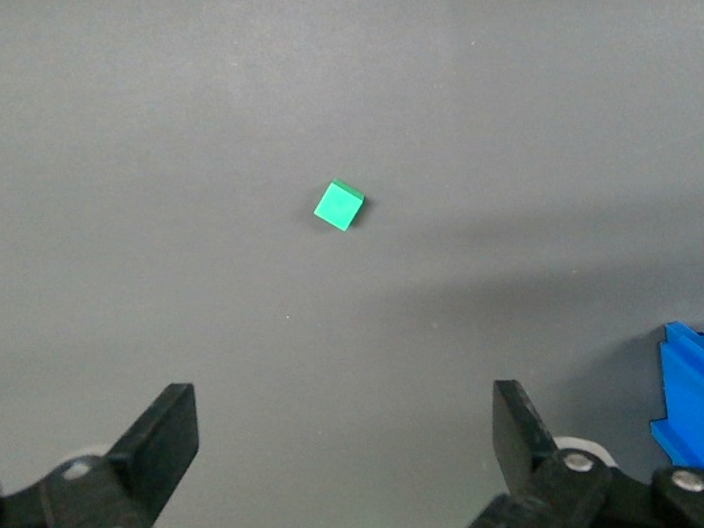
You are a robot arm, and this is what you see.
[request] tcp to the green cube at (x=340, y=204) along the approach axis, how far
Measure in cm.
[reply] Roughly 35.2 cm ahead of the tips.
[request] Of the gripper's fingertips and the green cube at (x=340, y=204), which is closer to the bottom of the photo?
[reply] The gripper's fingertips are nearer the bottom of the photo than the green cube at (x=340, y=204).
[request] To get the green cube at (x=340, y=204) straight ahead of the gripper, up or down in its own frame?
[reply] It's up in the gripper's frame.
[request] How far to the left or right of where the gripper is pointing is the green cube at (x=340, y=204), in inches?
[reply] Best guess: 1.1 in to the left.
